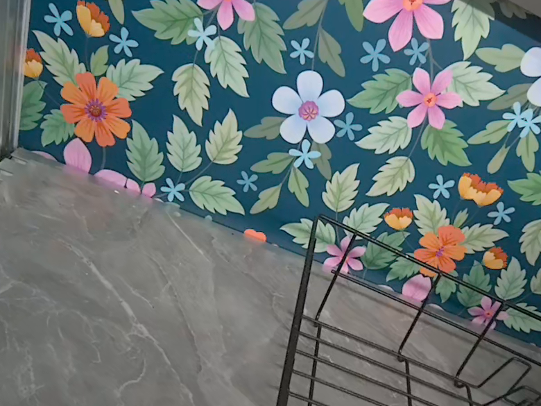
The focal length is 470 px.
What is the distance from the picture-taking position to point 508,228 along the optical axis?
621 millimetres

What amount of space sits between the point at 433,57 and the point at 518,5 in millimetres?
105

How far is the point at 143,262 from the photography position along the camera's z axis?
0.539 meters

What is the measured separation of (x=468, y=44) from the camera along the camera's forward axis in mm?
517

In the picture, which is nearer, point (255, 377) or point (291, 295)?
point (255, 377)

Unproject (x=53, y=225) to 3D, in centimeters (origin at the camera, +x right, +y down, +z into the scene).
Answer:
(-23.4, 2.4, 53.8)

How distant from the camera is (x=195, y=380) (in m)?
0.445

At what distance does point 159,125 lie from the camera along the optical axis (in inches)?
24.13

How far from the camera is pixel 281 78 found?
1.855 ft

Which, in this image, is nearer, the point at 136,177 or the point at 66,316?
the point at 66,316

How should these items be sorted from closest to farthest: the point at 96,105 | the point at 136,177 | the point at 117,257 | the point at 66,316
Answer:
the point at 66,316 → the point at 117,257 → the point at 96,105 → the point at 136,177

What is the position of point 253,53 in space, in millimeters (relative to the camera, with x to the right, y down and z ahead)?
(-18, -165, 555)

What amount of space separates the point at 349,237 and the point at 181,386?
314 mm

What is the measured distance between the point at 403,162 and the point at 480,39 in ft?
0.546

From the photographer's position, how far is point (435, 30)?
0.515 m

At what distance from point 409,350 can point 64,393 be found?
1.265 ft

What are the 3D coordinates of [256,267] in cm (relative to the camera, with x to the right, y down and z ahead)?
(-1.5, 7.8, 60.0)

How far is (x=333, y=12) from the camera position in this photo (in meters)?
0.522

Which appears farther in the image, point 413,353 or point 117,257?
point 413,353

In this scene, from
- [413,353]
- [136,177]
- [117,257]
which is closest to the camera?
[117,257]

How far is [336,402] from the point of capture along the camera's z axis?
1.562 ft

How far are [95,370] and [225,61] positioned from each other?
1.117 ft

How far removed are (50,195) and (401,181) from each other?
43.3cm
